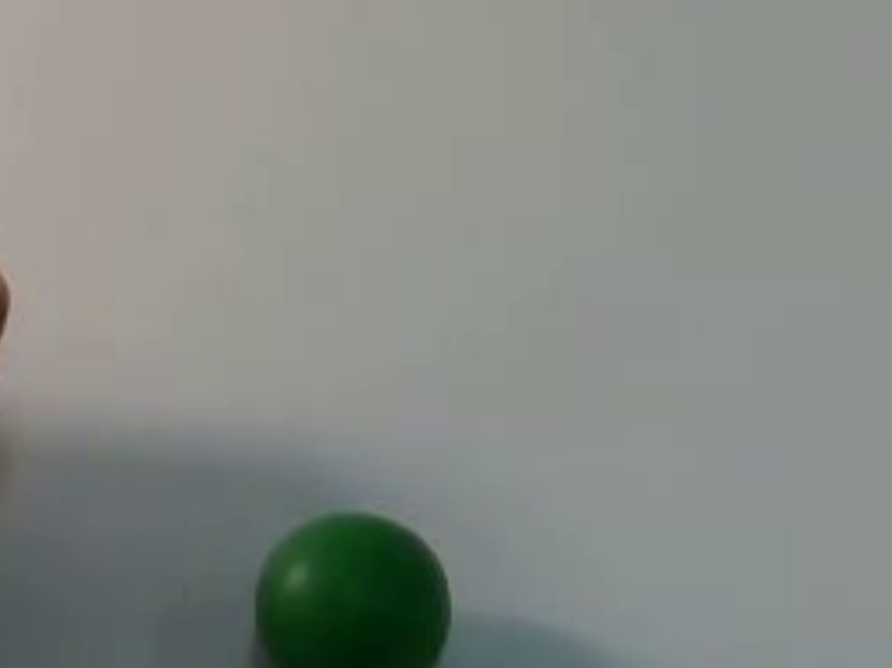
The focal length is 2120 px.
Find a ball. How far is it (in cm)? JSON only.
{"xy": [358, 610], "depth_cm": 46.5}
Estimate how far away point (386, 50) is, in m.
0.672
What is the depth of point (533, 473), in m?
0.541
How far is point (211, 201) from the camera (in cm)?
61.8
